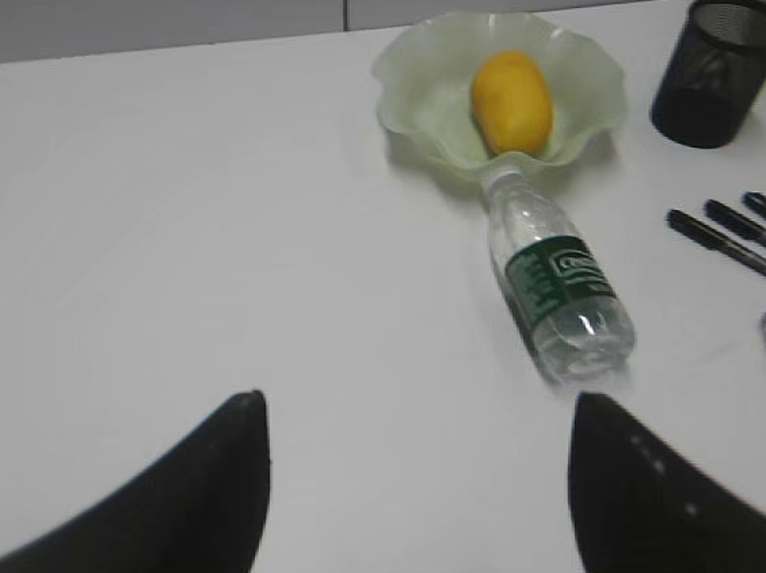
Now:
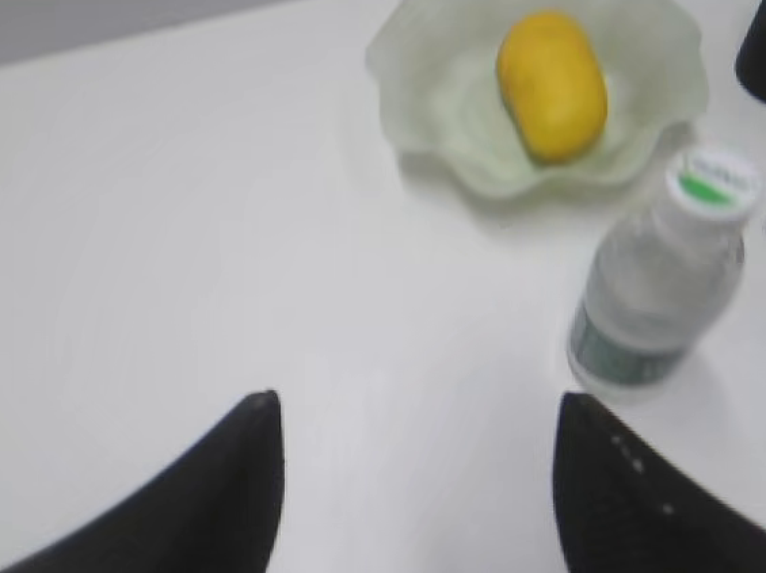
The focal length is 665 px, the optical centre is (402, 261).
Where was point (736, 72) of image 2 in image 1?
[650, 117]
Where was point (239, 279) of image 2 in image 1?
[253, 216]
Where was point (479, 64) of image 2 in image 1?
[457, 91]
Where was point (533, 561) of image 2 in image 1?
[475, 422]
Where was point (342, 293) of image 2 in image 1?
[336, 233]
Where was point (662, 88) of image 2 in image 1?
[594, 114]
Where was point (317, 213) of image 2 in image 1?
[320, 177]
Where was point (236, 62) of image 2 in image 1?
[261, 69]
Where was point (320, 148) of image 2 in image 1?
[326, 134]
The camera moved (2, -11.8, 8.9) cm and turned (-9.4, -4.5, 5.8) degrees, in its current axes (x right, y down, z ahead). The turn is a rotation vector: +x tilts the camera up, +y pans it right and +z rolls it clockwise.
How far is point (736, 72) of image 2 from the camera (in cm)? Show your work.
In image 1: (650, 117)
Lens distortion: small
Corrected for the turn = (650, 117) rotated by (9.4, 4.5, -5.8) degrees = (704, -40)
Shift in y = -40 − 72 = -112 px
Pixels from centre = -40 − 261 = -301 px
Depth = (focal length × move down − pixels from centre × move ahead) ÷ shift = (665 × (-11.8) − (-301) × 8.9) ÷ (-112) = (-7847 − (-2678.9)) ÷ (-112) = -5168.1 ÷ (-112) = 46.1 cm
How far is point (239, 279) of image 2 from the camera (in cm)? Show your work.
In image 1: (253, 216)
Lens distortion: small
Corrected for the turn = (253, 216) rotated by (9.4, 4.5, -5.8) degrees = (295, 119)
Shift in y = 119 − 279 = -160 px
Pixels from centre = 119 − 261 = -142 px
Depth = (focal length × move down − pixels from centre × move ahead) ÷ shift = (665 × (-11.8) − (-142) × 8.9) ÷ (-160) = (-7847 − (-1263.8)) ÷ (-160) = -6583.2 ÷ (-160) = 41.1 cm
